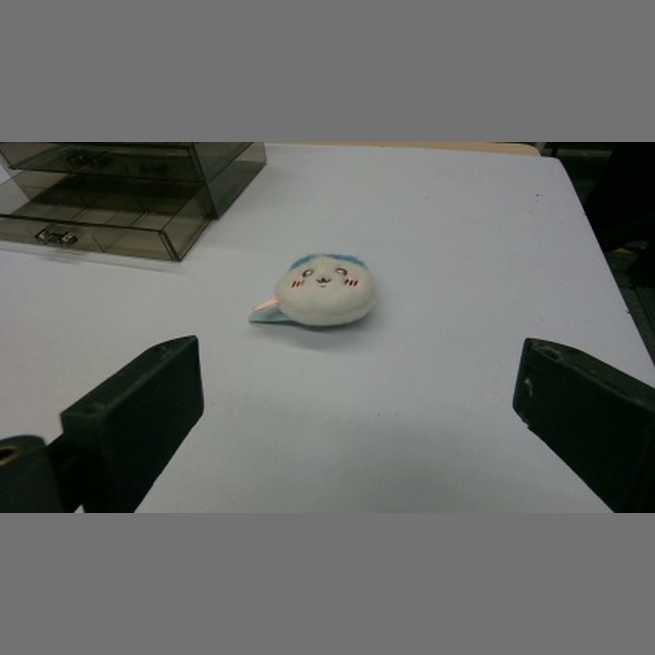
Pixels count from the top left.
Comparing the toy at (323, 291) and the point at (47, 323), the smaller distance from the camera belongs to the toy at (323, 291).
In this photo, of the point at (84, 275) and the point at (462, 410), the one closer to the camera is the point at (462, 410).
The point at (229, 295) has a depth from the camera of 251 mm.
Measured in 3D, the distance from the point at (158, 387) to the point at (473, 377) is 169 mm.
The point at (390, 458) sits 163 mm from the camera.
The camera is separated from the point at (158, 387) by 71 mm.
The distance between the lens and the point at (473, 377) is 190 mm.
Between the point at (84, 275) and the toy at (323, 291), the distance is 218 mm.
